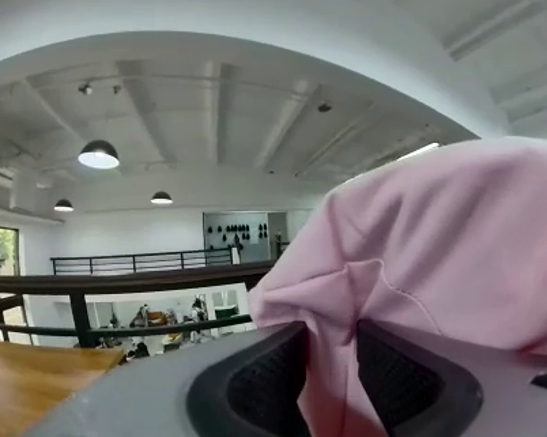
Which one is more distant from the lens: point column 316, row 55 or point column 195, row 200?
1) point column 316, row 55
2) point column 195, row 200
2
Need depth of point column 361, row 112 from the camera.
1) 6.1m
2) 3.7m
2
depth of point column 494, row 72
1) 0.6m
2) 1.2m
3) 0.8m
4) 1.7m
4
